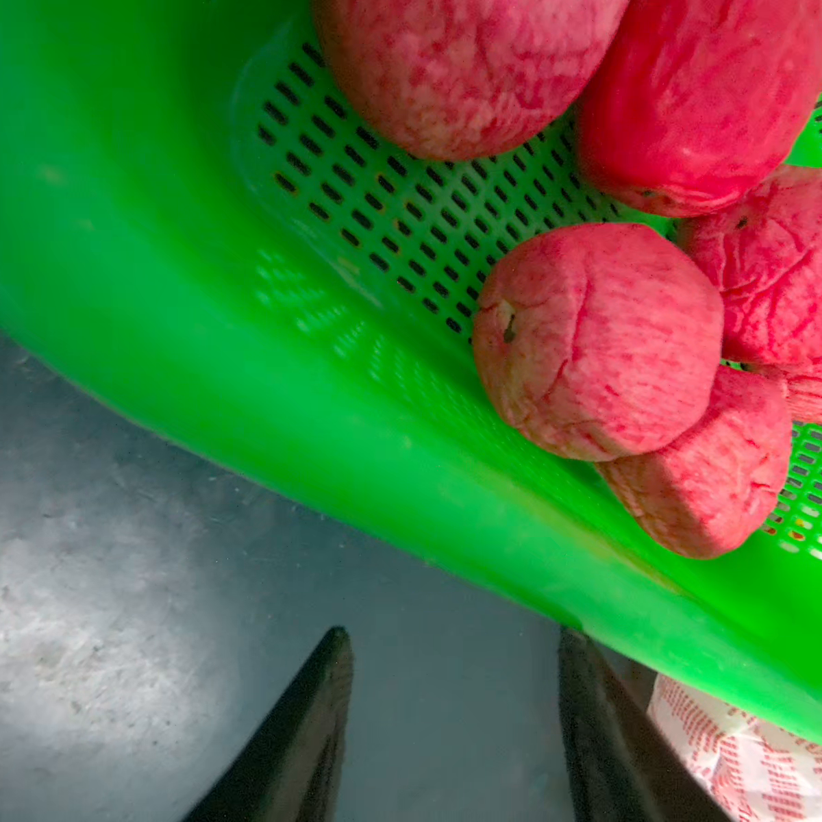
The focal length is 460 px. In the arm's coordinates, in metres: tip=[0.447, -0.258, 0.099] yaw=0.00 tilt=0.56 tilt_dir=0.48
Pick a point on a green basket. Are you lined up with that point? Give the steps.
Green basket: at (162, 320)
Where the gripper would land: (346, 505)
Error right in the picture ≈ -0.043 m
Error up in the picture ≈ 0.067 m
Picture right, in the arm's axes = (cos(yaw), sin(yaw)) = (cos(0.00), sin(0.00)) = (1.000, 0.000)
Picture up, in the arm's axes = (-sin(yaw), cos(yaw)) = (0.000, 1.000)
Move = error right × picture right + error up × picture up = -0.043 × (1.000, 0.000) + 0.067 × (0.000, 1.000) = (-0.043, 0.067) m
Target = tip + move = (0.447, -0.258) + (-0.043, 0.067) = (0.404, -0.191) m
Distance to move = √((-0.043)² + 0.067²) = 0.080 m
Lined up (within 0.02 m)? 0.080 ≥ 0.02, so no
